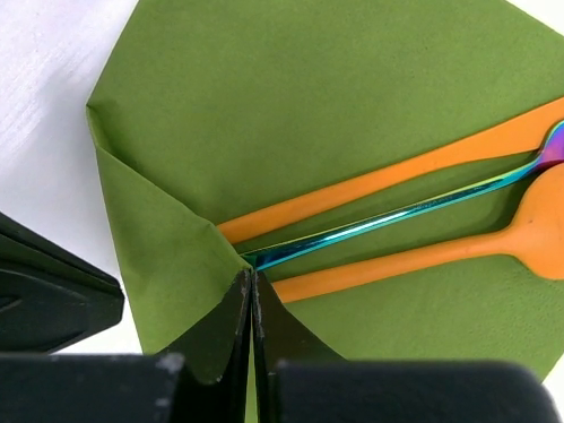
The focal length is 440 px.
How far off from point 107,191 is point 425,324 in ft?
0.421

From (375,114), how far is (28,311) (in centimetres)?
12.8

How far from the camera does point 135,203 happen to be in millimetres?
159

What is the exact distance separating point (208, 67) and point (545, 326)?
158 millimetres

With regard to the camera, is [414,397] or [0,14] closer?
[414,397]

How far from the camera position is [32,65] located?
0.514 ft

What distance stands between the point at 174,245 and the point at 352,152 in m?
0.074

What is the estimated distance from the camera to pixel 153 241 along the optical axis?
0.525 feet

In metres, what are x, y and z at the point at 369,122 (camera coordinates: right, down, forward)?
(0.031, -0.032, 0.164)

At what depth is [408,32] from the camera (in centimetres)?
16.3

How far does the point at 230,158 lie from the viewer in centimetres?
16.2

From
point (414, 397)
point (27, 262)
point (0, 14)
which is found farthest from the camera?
point (0, 14)

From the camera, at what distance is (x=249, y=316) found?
0.108 m

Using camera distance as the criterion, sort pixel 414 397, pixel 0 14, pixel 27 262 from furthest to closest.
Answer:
1. pixel 0 14
2. pixel 27 262
3. pixel 414 397

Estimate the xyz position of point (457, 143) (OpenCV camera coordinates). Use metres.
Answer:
(0.063, -0.025, 0.165)

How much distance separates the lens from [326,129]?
0.163 m

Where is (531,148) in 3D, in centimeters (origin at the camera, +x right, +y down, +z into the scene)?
(9.1, -2.3, 16.7)

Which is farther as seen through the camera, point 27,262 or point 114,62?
point 114,62

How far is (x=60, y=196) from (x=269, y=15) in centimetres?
10.1

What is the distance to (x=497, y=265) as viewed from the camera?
0.168 metres

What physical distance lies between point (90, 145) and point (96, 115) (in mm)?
11

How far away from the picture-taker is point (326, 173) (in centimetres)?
16.4
